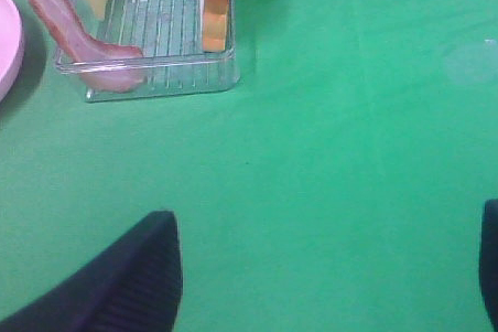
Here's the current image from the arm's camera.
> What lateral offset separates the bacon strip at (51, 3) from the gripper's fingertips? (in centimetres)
19.4 to the left
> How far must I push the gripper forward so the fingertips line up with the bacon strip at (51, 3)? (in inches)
12.2
